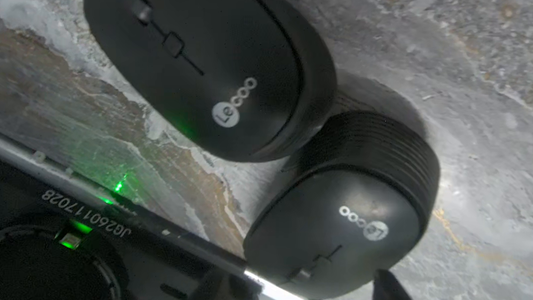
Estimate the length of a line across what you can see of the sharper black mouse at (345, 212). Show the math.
True span: about 8.6 cm
Edge pixels: (301, 295), (396, 121)
Apparent span = sqrt((396 - 301)^2 + (295 - 121)^2) = 198 px
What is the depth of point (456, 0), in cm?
12.3
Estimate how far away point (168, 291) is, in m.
0.176
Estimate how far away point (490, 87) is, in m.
0.133
